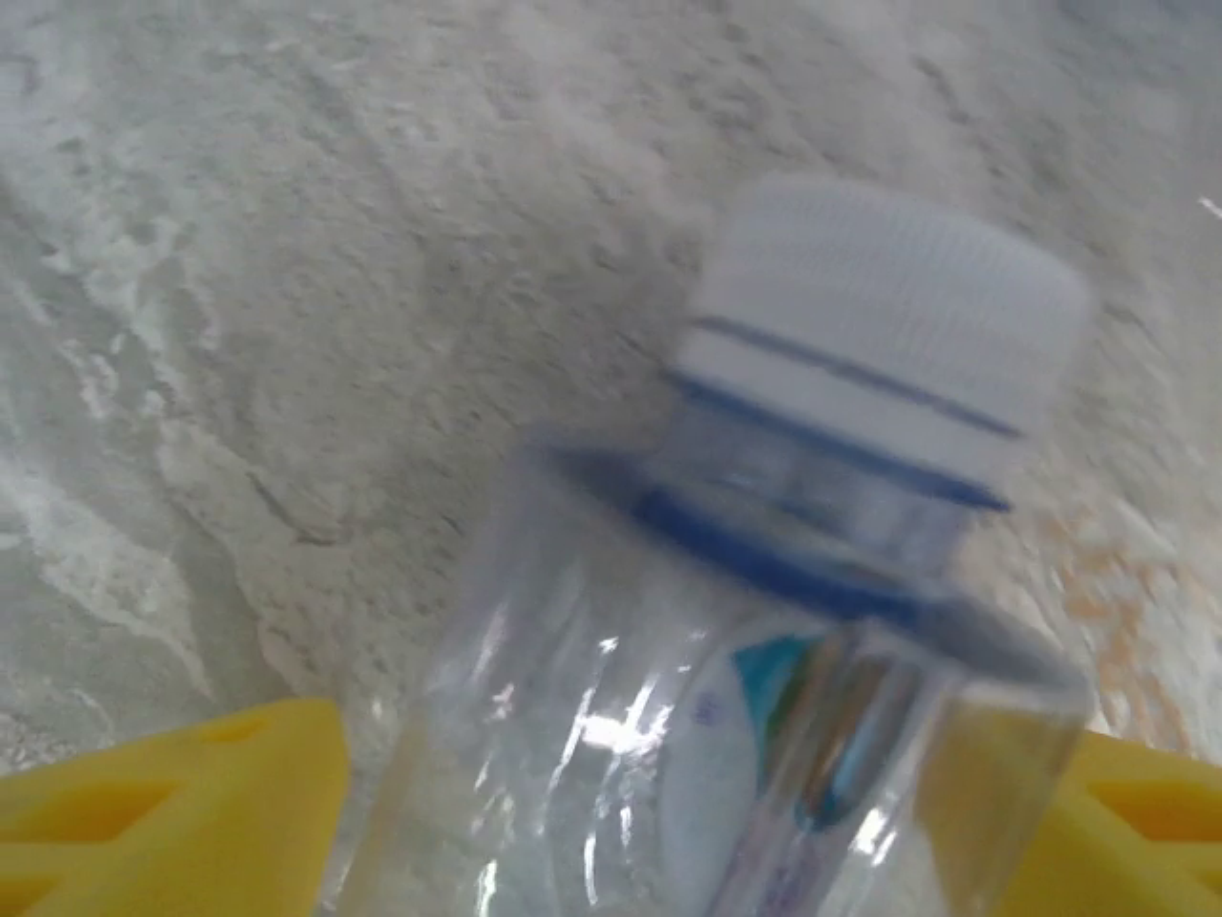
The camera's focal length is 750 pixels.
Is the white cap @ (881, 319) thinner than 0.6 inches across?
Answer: No.
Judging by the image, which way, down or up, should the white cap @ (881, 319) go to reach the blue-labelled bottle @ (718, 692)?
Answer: down
